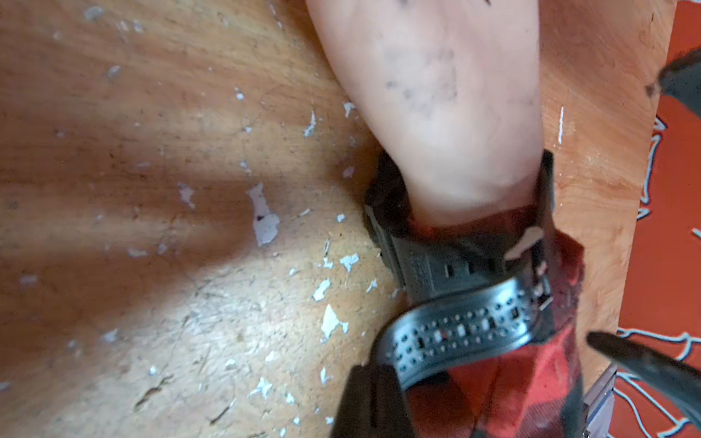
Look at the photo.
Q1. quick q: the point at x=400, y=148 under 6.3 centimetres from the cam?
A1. no

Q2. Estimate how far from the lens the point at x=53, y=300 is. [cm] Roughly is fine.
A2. roughly 9 centimetres

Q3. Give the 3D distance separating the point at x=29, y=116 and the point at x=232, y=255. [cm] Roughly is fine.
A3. roughly 6 centimetres

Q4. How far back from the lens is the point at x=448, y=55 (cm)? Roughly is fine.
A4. roughly 10 centimetres

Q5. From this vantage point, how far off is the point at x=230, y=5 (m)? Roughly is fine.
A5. roughly 0.10 metres

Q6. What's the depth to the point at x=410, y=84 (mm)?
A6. roughly 97 millimetres

